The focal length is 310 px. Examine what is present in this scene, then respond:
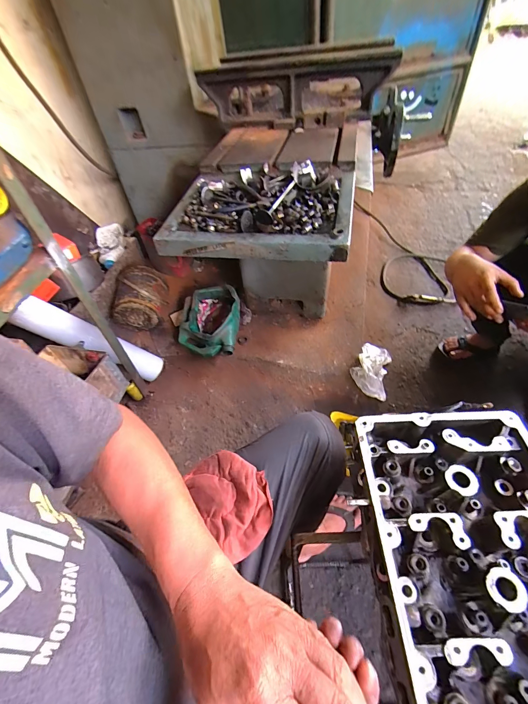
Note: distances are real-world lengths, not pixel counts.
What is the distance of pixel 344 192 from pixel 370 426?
520mm

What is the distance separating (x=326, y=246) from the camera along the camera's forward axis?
569mm

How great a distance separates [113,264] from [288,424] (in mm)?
1198

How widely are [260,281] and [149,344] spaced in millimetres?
512

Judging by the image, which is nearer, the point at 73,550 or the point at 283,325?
the point at 73,550

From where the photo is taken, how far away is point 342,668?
8.03 inches

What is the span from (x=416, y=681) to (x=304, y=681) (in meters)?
0.159

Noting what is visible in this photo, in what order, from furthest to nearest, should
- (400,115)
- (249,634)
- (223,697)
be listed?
1. (400,115)
2. (249,634)
3. (223,697)

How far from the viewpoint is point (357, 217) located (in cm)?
164.9

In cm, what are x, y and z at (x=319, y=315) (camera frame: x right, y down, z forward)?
(22.1, -14.5, 121.3)

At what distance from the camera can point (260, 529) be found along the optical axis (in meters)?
0.412

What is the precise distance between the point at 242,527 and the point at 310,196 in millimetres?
643

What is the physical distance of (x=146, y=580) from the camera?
0.302 m

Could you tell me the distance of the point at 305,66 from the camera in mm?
868

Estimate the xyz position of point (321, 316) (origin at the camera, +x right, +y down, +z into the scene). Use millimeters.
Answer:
(229, -143, 1214)

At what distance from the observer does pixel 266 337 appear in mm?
1209

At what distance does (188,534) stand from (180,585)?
39 millimetres

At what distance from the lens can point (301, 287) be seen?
44.91 inches

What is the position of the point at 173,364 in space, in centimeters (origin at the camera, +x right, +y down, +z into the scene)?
(-35.4, 4.8, 119.0)

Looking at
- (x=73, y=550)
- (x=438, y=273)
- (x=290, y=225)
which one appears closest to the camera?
(x=73, y=550)

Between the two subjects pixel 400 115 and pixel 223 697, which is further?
pixel 400 115

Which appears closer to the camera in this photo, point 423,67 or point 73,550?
point 73,550

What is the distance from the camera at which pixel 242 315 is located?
1243mm
